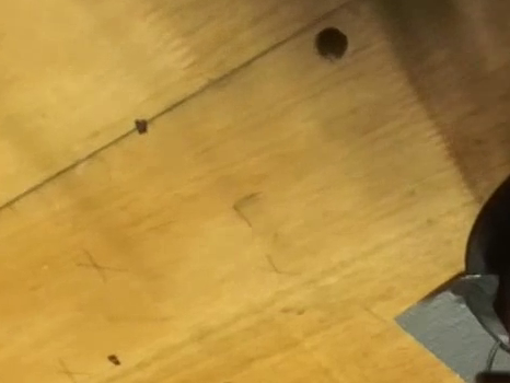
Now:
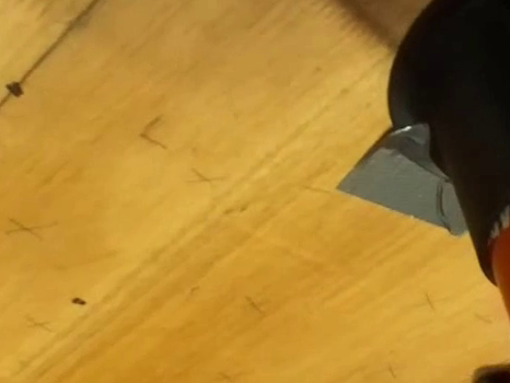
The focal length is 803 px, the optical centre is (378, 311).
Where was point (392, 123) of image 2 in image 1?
[465, 267]
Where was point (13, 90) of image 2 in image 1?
[139, 126]
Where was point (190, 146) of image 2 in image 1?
[274, 231]
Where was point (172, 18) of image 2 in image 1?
[299, 103]
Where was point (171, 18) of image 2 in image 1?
[298, 102]
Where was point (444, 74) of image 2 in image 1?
out of view
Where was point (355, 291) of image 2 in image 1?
out of view
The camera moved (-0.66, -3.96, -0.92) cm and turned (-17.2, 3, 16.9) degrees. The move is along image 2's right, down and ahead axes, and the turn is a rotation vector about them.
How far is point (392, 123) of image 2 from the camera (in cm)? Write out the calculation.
Match in image 1: (465, 267)
Lens distortion: small
Without the rotation = (465, 267) rotated by (17.2, -3, -16.9) degrees = (373, -2)
Disparity in y = -2 − 123 = -125 px
Pixels from centre = -2 − 311 = -313 px
Depth = (focal length × move down − pixels from centre × move ahead) / disparity = (803 × (-3.96) − (-313) × (-0.92)) / (-125) = (-3179.88 − 287.96) / (-125) = -3467.84 / (-125) = 27.7 cm
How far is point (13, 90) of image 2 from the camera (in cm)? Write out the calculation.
Match in image 1: (139, 126)
Lens distortion: small
Without the rotation = (139, 126) rotated by (17.2, -3, -16.9) degrees = (-25, -59)
Disparity in y = -59 − 90 = -149 px
Pixels from centre = -59 − 311 = -370 px
Depth = (focal length × move down − pixels from centre × move ahead) / disparity = (803 × (-3.96) − (-370) × (-0.92)) / (-149) = (-3179.88 − 340.4) / (-149) = -3520.28 / (-149) = 23.6 cm
